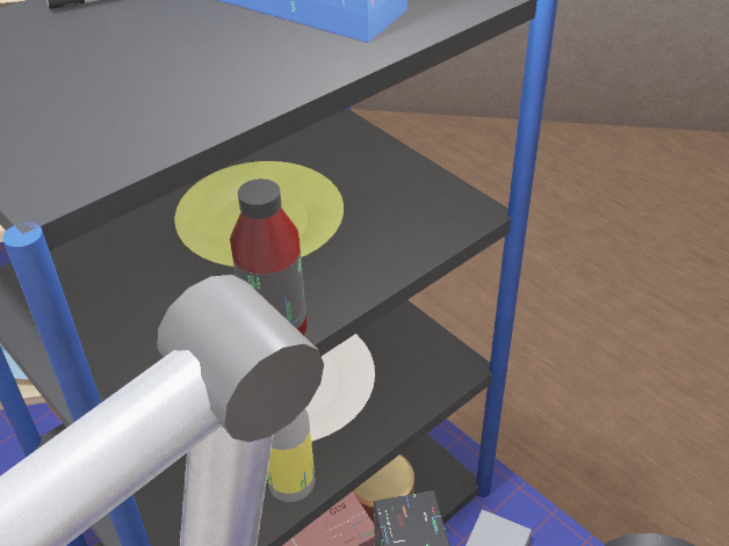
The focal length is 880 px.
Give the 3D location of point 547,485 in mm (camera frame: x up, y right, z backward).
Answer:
(-533, 459, -2206)

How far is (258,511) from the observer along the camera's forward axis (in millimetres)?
526

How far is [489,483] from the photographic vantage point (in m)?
1.11

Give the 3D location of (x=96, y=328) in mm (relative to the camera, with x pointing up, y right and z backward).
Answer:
(-45, -217, -722)

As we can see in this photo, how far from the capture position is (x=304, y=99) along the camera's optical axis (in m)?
0.56

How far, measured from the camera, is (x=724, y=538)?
208.8cm

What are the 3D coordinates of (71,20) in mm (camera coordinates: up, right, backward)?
(185, -213, -642)

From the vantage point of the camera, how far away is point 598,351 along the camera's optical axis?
2524 mm

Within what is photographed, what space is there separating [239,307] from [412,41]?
0.26 metres

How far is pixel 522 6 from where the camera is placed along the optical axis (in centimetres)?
65.6

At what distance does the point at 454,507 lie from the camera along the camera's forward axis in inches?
43.25

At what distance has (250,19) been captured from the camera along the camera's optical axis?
2.102 feet

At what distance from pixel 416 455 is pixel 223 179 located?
497mm

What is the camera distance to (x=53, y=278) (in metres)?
0.49
